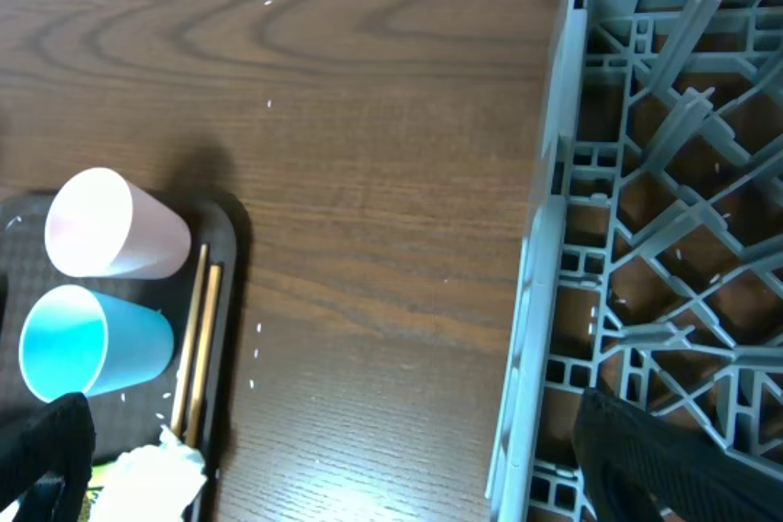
**Would you say the light-blue cup at pixel (118, 340) is wider than 1.1 inches?**
Yep.

**In which direction, left or right, would the pink cup at pixel (118, 237) need to slide to be horizontally centred in this wrist-camera image?**
Right.

**For moving the pink cup at pixel (118, 237) to the light-blue cup at pixel (118, 340), state the direction in the image: up or down.**
Down.

